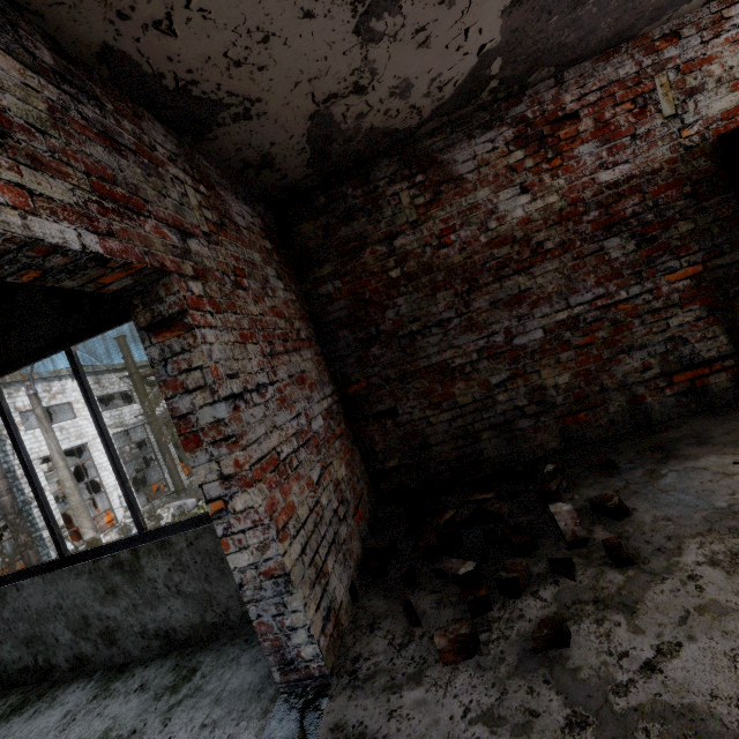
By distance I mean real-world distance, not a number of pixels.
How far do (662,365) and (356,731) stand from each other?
356 centimetres

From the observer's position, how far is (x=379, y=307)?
11.9ft

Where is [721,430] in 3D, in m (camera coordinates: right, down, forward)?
(2.73, 0.47, 2.87)

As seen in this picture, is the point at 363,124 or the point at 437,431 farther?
the point at 437,431

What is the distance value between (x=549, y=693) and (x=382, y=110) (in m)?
3.58

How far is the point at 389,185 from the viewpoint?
3504 mm

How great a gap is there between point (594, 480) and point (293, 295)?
294cm

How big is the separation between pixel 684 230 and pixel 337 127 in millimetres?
3038

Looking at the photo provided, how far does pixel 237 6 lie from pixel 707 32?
3.76m

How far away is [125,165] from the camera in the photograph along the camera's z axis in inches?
67.4

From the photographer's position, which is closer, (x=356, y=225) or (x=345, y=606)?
(x=345, y=606)

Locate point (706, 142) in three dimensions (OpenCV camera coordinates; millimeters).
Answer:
(2809, -1894, 3084)

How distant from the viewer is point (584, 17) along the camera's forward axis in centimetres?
262

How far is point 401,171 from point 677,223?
8.01 feet

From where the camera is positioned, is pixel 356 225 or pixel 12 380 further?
pixel 12 380

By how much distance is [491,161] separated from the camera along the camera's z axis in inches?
132

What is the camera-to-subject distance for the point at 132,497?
8.54ft

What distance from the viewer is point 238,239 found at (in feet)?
8.74

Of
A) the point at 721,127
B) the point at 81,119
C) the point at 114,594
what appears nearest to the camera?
the point at 81,119

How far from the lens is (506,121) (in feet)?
10.8

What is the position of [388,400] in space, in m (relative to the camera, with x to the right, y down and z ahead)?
(0.19, 0.31, 3.72)

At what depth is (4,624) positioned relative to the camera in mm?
2854

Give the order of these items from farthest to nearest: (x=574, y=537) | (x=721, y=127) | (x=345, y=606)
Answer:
(x=721, y=127), (x=345, y=606), (x=574, y=537)
